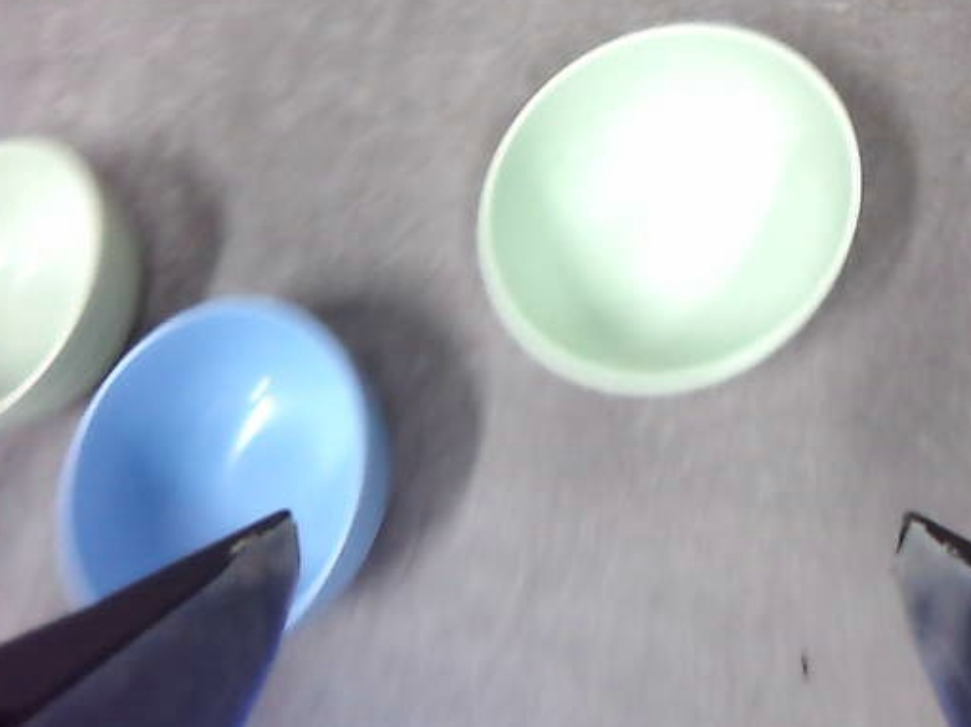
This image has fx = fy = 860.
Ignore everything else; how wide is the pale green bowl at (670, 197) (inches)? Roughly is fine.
I'd say 5 inches.

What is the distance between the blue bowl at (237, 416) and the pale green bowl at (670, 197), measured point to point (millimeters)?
It comes to 215 millimeters.

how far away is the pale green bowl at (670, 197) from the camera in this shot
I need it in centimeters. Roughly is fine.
36 centimeters or so.

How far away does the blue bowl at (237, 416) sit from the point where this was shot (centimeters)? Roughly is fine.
39 centimeters from the camera.

